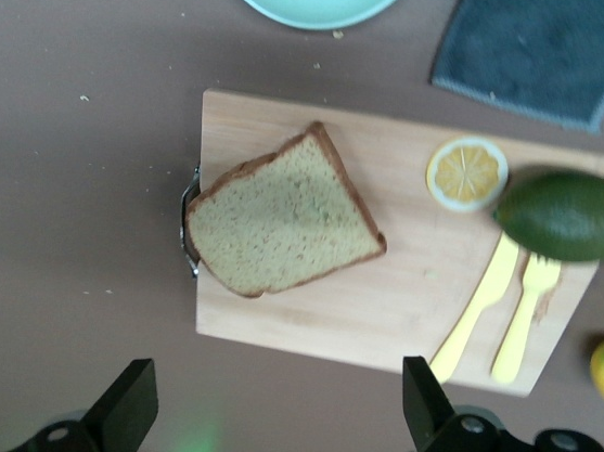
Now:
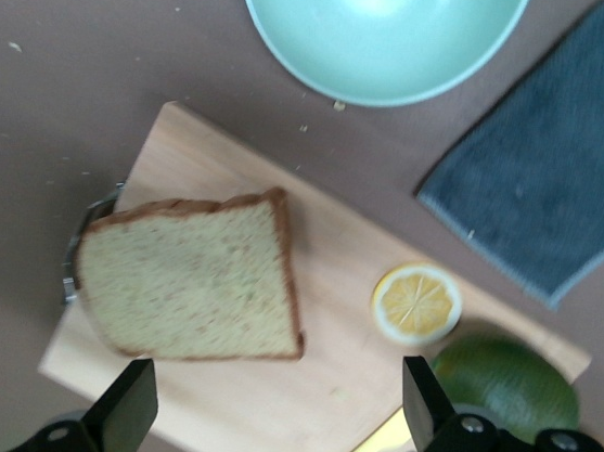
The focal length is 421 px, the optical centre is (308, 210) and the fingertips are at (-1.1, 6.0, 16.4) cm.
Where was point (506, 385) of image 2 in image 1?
[560, 207]
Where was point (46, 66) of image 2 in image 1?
[109, 103]
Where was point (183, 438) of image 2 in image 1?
[321, 350]
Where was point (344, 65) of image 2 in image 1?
out of view
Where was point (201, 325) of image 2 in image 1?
[298, 253]
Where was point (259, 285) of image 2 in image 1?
[329, 205]
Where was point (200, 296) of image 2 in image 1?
[288, 231]
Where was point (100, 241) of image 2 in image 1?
[199, 216]
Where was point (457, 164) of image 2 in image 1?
[456, 39]
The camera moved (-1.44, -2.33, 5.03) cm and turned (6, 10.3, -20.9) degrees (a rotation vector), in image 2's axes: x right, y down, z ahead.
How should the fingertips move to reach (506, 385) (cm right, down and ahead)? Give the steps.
Match in image 1: (560, 207)
Lens distortion: small
Without the rotation = (560, 207) rotated by (-6, -10.3, 20.9) degrees = (449, 320)
Shift in y = 320 − 385 = -65 px
Pixels from centre = 320 − 210 = 110 px
Depth = (focal length × move down − pixels from centre × move ahead) ÷ shift = (421 × (-2.33) − 110 × 5.03) ÷ (-65) = (-980.93 − 553.3) ÷ (-65) = -1534.23 ÷ (-65) = 23.6 cm
Right of the camera ≈ 11.2 cm
Down from the camera ≈ 9.9 cm
Offset = (right, down, depth) − fingertips = (11.2, 9.9, 23.6) − (-1.1, 6.0, 16.4) = (12.3, 3.9, 7.2) cm
Is that point where the fingertips would close? no
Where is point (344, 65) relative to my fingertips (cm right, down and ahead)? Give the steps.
Match in image 1: out of view, so can't triangulate
Depth by eye ≈ 22.5 cm
Right of the camera = (x − centre x) × depth ÷ focal length = (344 − 308) × 22.5 ÷ 421 = 1.9 cm
Down from the camera = (y − centre y) × depth ÷ focal length = (65 − 210) × 22.5 ÷ 421 = -7.7 cm
Offset = (right, down, depth) − fingertips = (1.9, -7.7, 22.5) − (-1.1, 6.0, 16.4) = (3.0, -13.7, 6.1) cm
Is that point where the fingertips would close? no
